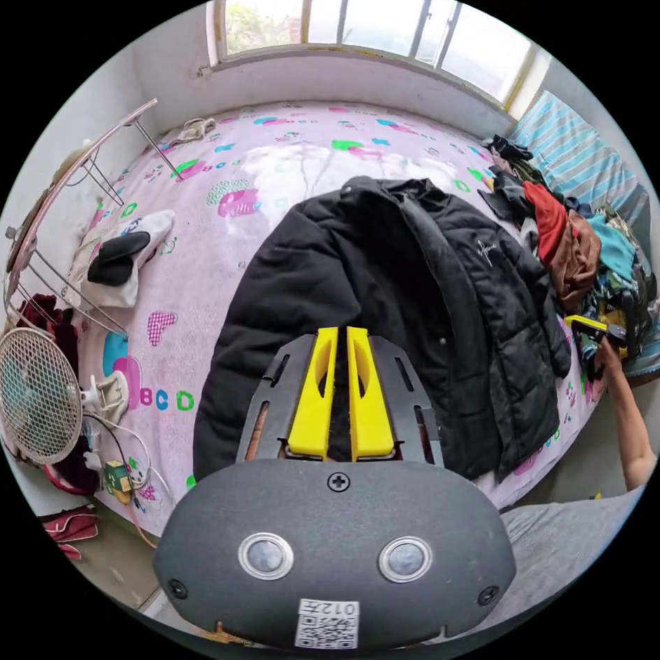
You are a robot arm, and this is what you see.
Query: How far into the scene is the spot at pixel x=199, y=227, counting from the camera in meters?
Result: about 0.353 meters
Query: How far into the scene is the spot at pixel x=453, y=178, counting from the camera in meters?
Result: about 0.491 meters
Query: How far into the scene is the spot at pixel x=178, y=432, counting from the camera in meters?
Result: about 0.242 meters
